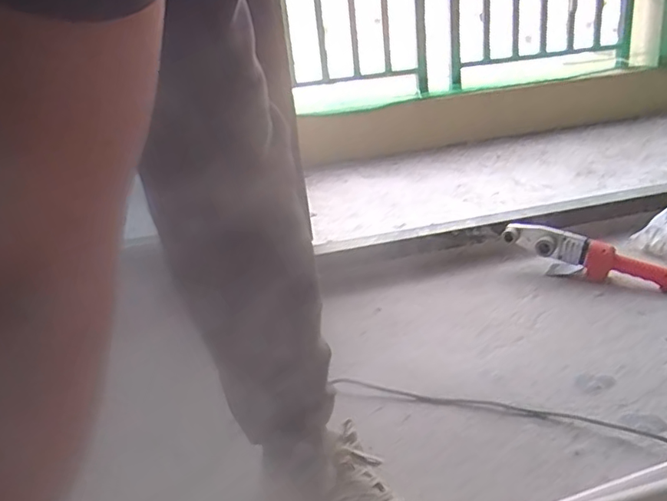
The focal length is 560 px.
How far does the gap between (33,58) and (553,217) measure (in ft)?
3.98

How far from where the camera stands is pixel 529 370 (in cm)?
91.4

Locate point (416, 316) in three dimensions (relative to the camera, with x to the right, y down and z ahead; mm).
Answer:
(168, 132, 1127)

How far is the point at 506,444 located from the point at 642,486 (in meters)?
0.17

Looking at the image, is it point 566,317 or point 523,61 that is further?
point 523,61

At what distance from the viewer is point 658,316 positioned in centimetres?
100.3

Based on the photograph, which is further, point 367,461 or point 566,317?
point 566,317

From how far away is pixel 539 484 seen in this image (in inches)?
27.26

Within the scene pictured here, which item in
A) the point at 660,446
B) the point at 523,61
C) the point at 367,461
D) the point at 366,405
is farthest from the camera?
the point at 523,61

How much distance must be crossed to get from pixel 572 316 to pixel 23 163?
102.7cm

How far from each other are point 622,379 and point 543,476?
290mm

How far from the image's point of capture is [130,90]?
10.05 inches

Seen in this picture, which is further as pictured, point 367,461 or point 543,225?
point 543,225

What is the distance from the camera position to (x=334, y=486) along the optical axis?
596 mm

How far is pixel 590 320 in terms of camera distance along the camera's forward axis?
1050 mm

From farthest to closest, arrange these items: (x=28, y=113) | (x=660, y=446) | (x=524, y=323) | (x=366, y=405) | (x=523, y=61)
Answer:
(x=523, y=61) → (x=524, y=323) → (x=366, y=405) → (x=660, y=446) → (x=28, y=113)

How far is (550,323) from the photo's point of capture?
1.06 m

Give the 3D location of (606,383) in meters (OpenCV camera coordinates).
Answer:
(0.427, 0.207, 0.859)

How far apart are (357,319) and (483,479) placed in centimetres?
47.6

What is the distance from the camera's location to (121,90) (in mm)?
252

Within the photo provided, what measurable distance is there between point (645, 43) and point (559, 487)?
2390 mm

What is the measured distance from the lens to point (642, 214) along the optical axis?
135.5cm

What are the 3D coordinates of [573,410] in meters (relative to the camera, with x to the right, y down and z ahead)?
(0.353, 0.235, 0.809)
